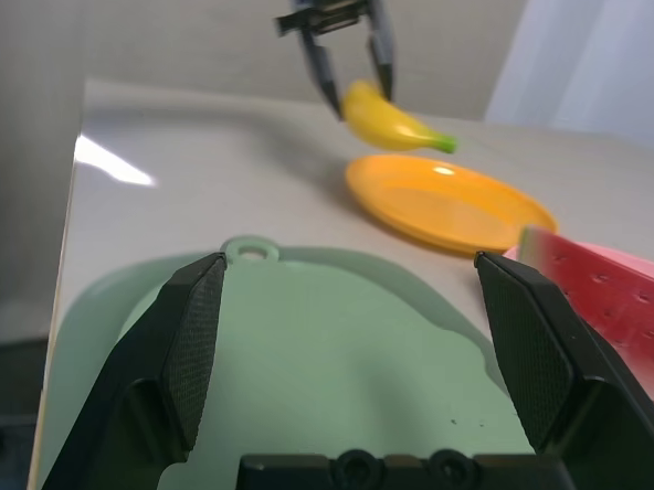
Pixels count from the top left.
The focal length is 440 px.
camera depth of point (122,394) ... 75 mm.
camera-nearest of point (464,445) and point (149,444) ... Point (149,444).
point (270,202) depth ... 360 mm.
depth order point (165,171) vs point (569,398) - farther ... Point (165,171).
